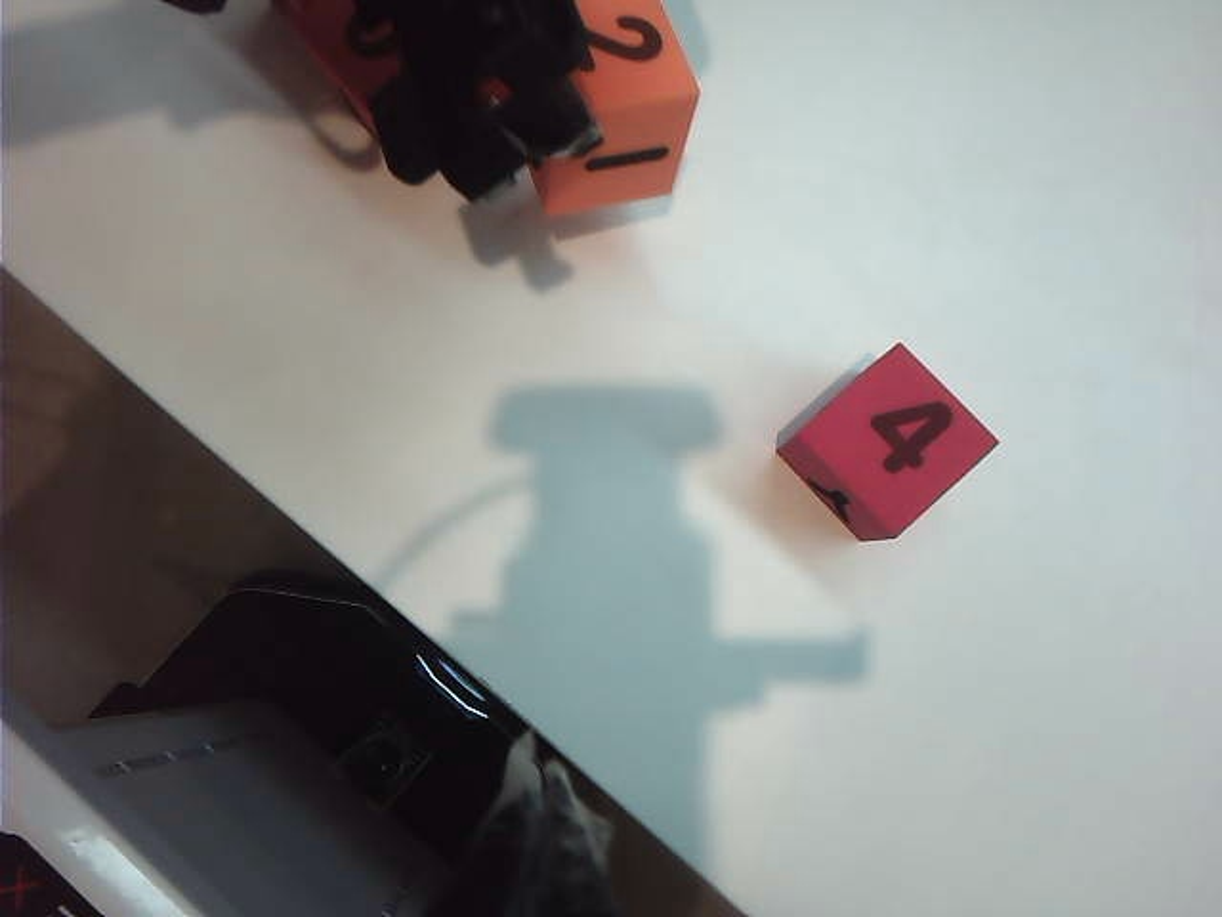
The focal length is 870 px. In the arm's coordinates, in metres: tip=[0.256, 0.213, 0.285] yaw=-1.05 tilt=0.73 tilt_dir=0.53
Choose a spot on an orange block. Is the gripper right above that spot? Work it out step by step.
Orange block: pixel (642, 90)
Spot straight below the gripper: (611, 661)
Gap right in the picture ≈ 0.009 m
Gap up in the picture ≈ 0.187 m
Picture right, in the arm's axes = (cos(yaw), sin(yaw)) = (cos(-1.05), sin(-1.05)) = (0.498, -0.867)
Picture up, in the arm's axes = (-sin(yaw), cos(yaw)) = (0.867, 0.498)
Move = gap right × picture right + gap up × picture up = 0.009 × (0.498, -0.867) + 0.187 × (0.867, 0.498) = (0.167, 0.085) m
New position = tip + move = (0.256, 0.213) + (0.167, 0.085) = (0.423, 0.298) m
Distance to move = √(0.167² + 0.085²) = 0.187 m
Lined up (within 0.02 m)? 0.187 ≥ 0.02, so no
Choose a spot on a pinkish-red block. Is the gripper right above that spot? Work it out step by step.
Pinkish-red block: pixel (892, 440)
Spot straight below the gripper: (611, 661)
Gap right in the picture ≈ 0.100 m
Gap up in the picture ≈ 0.081 m
Picture right, in the arm's axes = (cos(yaw), sin(yaw)) = (cos(-1.05), sin(-1.05)) = (0.498, -0.867)
Picture up, in the arm's axes = (-sin(yaw), cos(yaw)) = (0.867, 0.498)
Move = gap right × picture right + gap up × picture up = 0.100 × (0.498, -0.867) + 0.081 × (0.867, 0.498) = (0.120, -0.046) m
New position = tip + move = (0.256, 0.213) + (0.120, -0.046) = (0.376, 0.167) m
Distance to move = √(0.120² + (-0.046)²) = 0.129 m
Lined up (within 0.02 m)? 0.129 ≥ 0.02, so no
